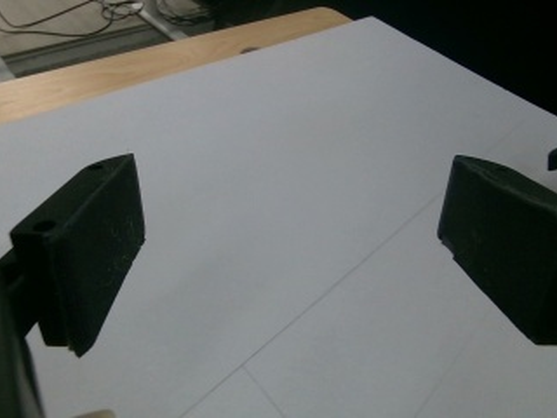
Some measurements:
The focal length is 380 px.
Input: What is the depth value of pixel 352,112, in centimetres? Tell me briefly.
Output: The distance from the camera to pixel 352,112 is 45.1 cm.
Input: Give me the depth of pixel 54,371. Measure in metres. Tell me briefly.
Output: The camera sees pixel 54,371 at a depth of 0.213 m.
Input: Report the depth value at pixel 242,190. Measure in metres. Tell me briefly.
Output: Pixel 242,190 sits 0.334 m from the camera.
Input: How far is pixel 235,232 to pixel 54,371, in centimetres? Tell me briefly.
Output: Pixel 54,371 lies at a distance from pixel 235,232 of about 15.0 cm.
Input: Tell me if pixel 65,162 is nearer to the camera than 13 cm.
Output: No.
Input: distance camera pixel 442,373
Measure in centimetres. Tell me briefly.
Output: Pixel 442,373 appears at a camera distance of 25.5 cm.
